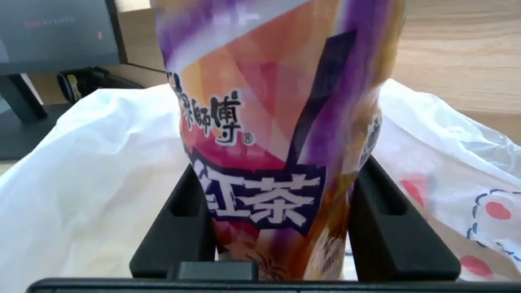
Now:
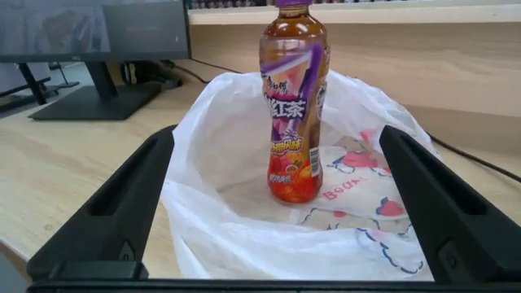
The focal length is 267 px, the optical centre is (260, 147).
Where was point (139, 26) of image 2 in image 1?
[44, 20]
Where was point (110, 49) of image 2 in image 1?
[7, 57]
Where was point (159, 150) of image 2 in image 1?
on the gripper
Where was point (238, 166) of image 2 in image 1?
hidden
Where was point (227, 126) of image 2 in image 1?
[130, 197]
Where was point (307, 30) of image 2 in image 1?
out of view
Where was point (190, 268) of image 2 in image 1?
out of view
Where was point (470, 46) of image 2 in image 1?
out of view
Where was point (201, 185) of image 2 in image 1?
out of view
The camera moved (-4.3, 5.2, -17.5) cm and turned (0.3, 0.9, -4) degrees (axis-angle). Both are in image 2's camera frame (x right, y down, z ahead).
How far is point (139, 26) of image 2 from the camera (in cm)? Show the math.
In image 1: (44, 20)
Lens distortion: small
With the camera's turn undone = (44, 20) rotated by (-0.3, -0.9, 4) degrees = (47, 5)
Disparity in x = 47 - 139 = -92 px
Pixels from centre = 47 - 260 = -213 px
Depth = (focal length × move right - pixels from centre × move ahead) / disparity = (267 × (-4.3) - (-213) × (-17.5)) / (-92) = (-1148.1 - 3727.5) / (-92) = -4875.6 / (-92) = 53.0 cm
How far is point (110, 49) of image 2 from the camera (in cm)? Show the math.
In image 1: (7, 57)
Lens distortion: small
With the camera's turn undone = (7, 57) rotated by (-0.3, -0.9, 4) degrees = (6, 39)
Disparity in x = 6 - 110 = -104 px
Pixels from centre = 6 - 260 = -254 px
Depth = (focal length × move right - pixels from centre × move ahead) / disparity = (267 × (-4.3) - (-254) × (-17.5)) / (-104) = (-1148.1 - 4445) / (-104) = -5593.1 / (-104) = 53.8 cm
